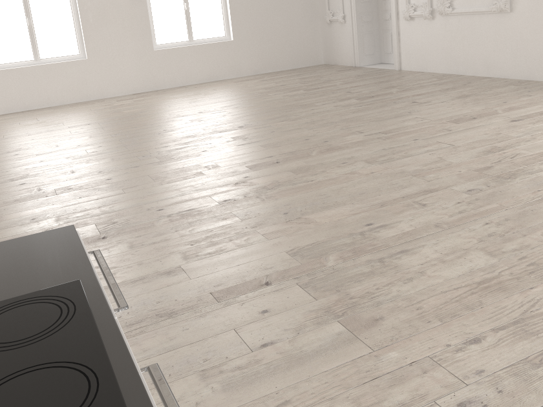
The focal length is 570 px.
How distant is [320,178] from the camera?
4783 millimetres

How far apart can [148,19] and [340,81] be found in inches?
167

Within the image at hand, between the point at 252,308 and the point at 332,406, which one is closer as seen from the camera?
the point at 332,406

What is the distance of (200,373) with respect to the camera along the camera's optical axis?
2.43m

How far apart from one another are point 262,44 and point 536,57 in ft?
20.3

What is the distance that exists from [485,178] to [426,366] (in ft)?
7.95

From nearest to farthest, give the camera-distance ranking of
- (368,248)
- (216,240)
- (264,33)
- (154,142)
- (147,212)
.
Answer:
(368,248)
(216,240)
(147,212)
(154,142)
(264,33)

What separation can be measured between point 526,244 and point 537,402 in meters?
1.35

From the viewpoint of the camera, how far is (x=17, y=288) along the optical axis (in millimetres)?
1276

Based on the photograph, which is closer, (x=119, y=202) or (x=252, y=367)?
(x=252, y=367)

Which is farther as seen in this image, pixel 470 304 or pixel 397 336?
pixel 470 304

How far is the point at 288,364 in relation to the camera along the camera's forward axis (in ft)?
7.97

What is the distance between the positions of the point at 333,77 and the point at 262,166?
5965 mm

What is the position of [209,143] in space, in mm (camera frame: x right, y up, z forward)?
(-710, 681, 6465)

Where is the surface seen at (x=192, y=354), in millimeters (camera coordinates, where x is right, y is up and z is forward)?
(-344, -654, 2560)

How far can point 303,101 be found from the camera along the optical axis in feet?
28.2

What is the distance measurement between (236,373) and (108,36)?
10.1 m

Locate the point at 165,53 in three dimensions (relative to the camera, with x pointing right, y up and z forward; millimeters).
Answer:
(-2210, 3120, 11679)

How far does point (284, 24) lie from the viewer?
12.7 metres

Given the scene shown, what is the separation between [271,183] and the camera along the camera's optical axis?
4786 mm

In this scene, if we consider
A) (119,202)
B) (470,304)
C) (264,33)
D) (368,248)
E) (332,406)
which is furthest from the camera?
(264,33)

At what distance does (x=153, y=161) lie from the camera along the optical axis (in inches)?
234

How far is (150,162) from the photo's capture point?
5.91 metres
